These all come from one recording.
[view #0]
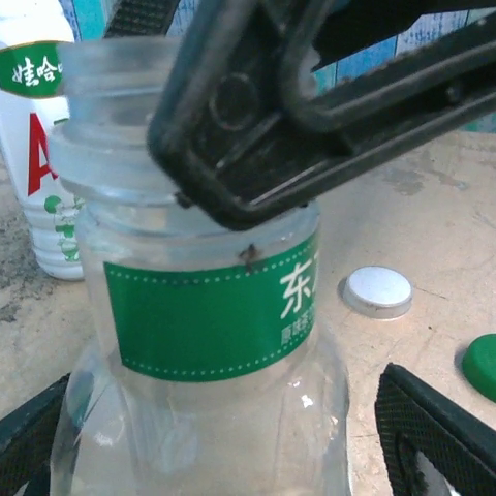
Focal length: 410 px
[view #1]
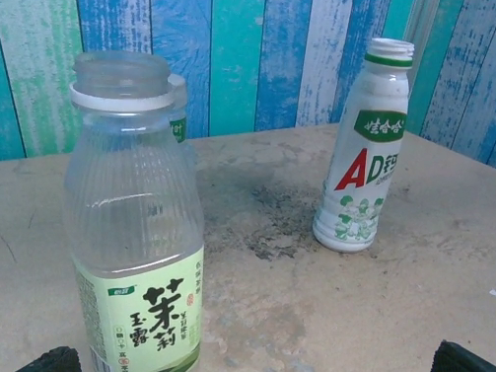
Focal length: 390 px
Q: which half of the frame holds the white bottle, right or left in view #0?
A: left
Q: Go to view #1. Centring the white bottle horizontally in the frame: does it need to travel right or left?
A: left
